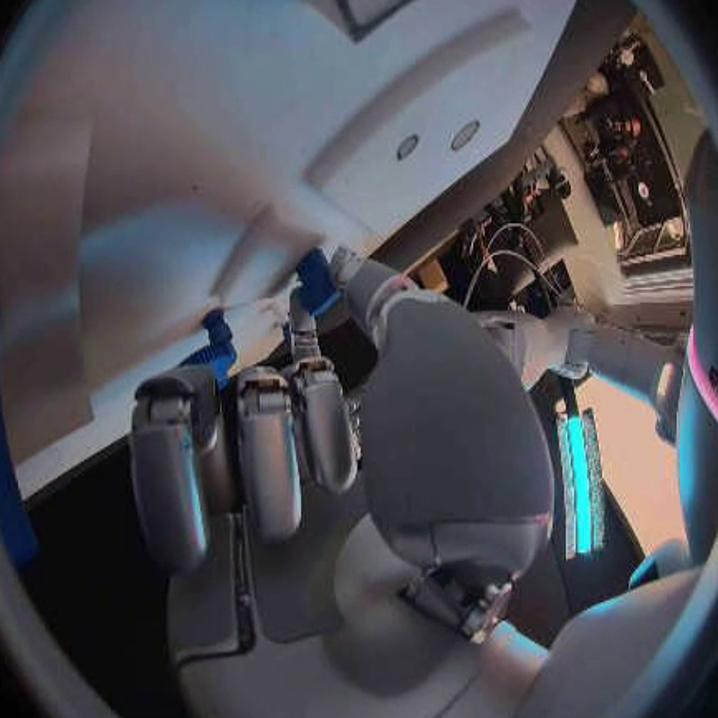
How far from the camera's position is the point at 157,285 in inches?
2.42

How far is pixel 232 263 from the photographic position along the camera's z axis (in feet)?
0.290

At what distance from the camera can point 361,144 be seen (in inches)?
2.72

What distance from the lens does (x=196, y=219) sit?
5.5 cm

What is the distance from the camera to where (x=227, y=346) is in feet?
0.386

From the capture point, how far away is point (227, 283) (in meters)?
0.094

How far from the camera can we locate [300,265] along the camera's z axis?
13.0 cm

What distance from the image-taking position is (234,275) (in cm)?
9.2
